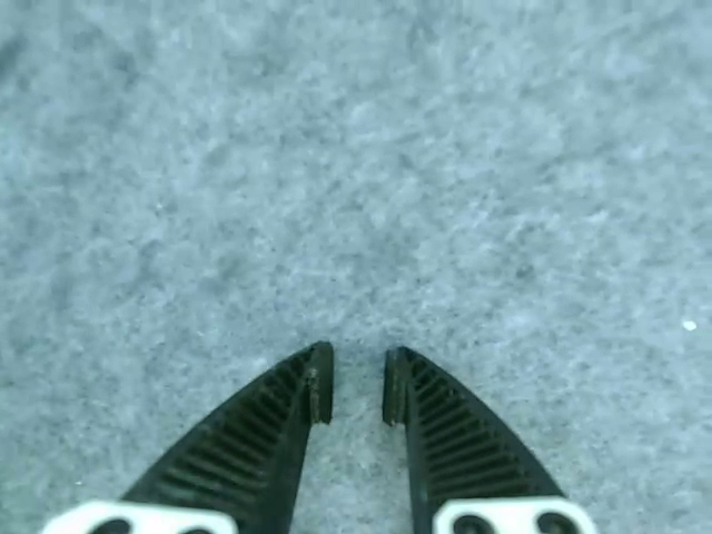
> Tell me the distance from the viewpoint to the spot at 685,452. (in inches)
4.9 inches.
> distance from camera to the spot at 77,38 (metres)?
0.100 metres.
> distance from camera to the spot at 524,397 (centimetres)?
12.3 centimetres.
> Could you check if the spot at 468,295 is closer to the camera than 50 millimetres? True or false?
False.
